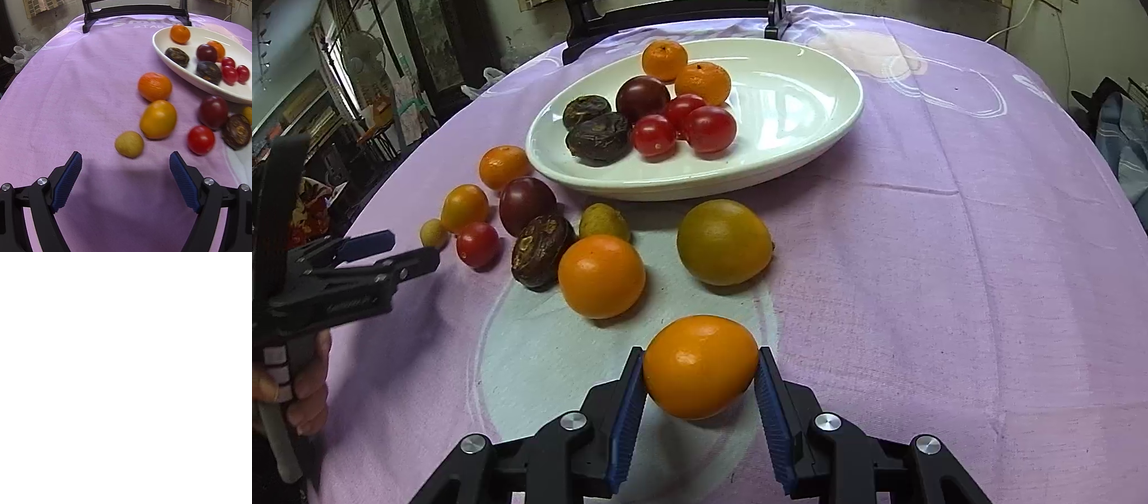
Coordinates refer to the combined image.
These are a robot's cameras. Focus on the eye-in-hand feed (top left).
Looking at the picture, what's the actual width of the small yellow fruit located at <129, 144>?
Roughly 28 mm
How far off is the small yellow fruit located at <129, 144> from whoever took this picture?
Roughly 123 mm
